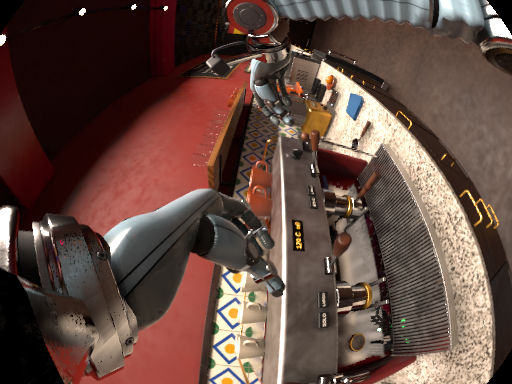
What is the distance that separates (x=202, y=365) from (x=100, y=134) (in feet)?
5.94

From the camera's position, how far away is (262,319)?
352mm

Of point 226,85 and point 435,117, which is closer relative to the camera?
point 435,117

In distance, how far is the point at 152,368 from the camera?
36.4 centimetres

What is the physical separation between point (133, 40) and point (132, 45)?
0.252ft

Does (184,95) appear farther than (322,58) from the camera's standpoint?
Yes

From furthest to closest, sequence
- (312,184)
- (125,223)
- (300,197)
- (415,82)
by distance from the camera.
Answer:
1. (415,82)
2. (312,184)
3. (300,197)
4. (125,223)

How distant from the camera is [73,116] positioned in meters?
1.01

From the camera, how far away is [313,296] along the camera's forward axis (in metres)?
0.29

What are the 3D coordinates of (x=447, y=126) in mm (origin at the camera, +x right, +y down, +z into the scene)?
(1497, -512, 769)

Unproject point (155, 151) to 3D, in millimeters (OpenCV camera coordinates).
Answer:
(-688, -277, 1087)

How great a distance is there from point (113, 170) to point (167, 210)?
48.42 inches

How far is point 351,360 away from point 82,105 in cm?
255.7

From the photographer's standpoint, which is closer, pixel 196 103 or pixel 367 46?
pixel 196 103

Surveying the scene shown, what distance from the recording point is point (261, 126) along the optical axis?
145.1 cm

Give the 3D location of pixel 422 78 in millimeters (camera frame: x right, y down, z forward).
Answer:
(1570, -1070, 935)

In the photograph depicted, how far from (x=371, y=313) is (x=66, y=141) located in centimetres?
241.5

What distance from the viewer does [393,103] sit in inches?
38.91

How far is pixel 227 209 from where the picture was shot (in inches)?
6.76

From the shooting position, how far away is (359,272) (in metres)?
0.46

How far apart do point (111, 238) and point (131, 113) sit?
1.97 metres

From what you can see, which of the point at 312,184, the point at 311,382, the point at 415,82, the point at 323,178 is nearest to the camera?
the point at 311,382

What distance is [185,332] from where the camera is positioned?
502 mm
